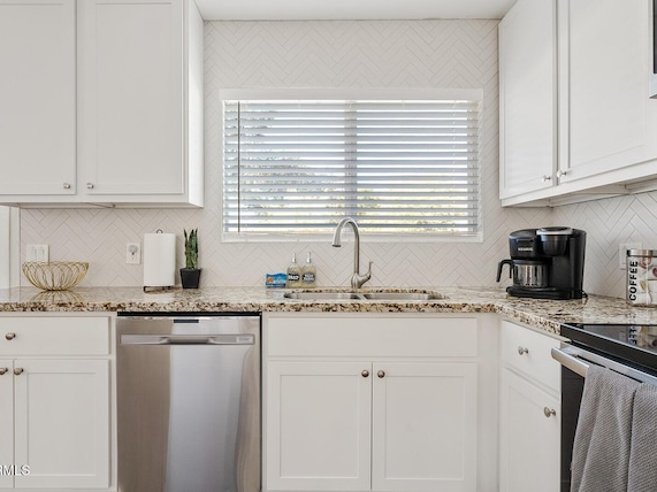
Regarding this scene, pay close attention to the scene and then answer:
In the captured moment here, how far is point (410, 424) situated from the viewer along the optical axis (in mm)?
1818

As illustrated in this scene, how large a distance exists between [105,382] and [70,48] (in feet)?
5.17

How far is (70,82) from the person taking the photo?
212 centimetres

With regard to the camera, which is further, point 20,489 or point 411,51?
point 411,51

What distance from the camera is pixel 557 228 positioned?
74.5 inches

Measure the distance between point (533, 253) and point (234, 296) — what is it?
4.34 feet

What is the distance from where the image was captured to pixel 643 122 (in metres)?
1.38

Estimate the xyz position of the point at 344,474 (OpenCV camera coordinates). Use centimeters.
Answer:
(6, 93, 182)

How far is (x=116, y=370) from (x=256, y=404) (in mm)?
590

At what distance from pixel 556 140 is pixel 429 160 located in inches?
30.5

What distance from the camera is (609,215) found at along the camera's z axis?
2.05 m

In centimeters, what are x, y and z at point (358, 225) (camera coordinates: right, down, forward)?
(17, -11, 253)

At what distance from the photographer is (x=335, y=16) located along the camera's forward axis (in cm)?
245

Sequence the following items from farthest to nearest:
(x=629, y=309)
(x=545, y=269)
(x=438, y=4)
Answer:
(x=438, y=4), (x=545, y=269), (x=629, y=309)

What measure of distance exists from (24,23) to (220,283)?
1583 millimetres

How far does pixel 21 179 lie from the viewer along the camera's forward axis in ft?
6.95

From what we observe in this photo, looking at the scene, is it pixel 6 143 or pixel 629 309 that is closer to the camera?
pixel 629 309

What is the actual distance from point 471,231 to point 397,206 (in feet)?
1.45

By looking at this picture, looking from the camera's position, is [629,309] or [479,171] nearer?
[629,309]

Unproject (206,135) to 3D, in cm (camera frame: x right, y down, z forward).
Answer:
(-68, -62, 248)

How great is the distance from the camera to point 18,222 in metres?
2.45

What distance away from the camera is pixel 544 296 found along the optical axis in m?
1.92

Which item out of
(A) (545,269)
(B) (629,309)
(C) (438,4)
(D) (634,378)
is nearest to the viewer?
(D) (634,378)
